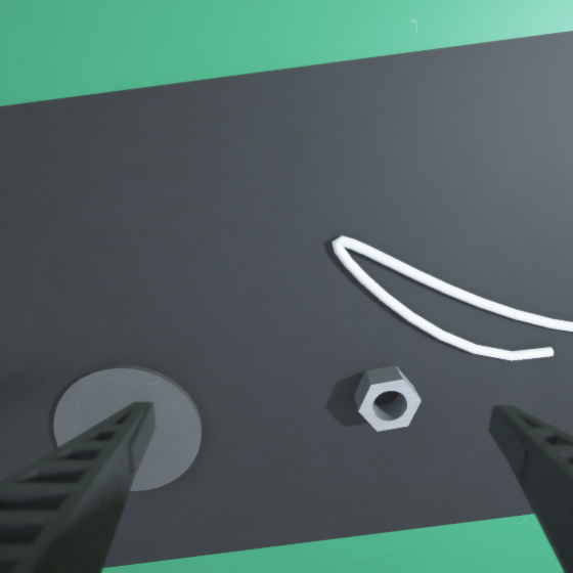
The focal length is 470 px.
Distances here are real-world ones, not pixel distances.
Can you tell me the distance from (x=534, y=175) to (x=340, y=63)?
119 mm

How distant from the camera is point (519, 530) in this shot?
13.15 inches

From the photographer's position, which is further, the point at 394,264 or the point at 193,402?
the point at 193,402

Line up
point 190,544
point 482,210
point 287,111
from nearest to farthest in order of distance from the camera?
point 287,111, point 482,210, point 190,544

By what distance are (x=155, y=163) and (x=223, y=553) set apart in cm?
26.5

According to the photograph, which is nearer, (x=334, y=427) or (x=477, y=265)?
(x=477, y=265)

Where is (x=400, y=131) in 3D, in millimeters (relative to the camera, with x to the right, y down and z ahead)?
(58, -79, 242)

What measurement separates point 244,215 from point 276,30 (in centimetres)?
9.1

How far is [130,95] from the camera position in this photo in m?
0.232

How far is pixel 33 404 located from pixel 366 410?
20.0cm

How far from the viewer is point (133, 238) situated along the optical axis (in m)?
0.255

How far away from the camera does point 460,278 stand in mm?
269

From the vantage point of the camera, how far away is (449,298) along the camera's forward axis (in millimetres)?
273

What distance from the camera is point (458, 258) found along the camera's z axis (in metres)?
0.265

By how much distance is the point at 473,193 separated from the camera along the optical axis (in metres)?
0.254

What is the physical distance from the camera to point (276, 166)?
245 millimetres

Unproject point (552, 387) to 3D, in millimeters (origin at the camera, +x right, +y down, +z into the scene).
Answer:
(166, 63, 295)
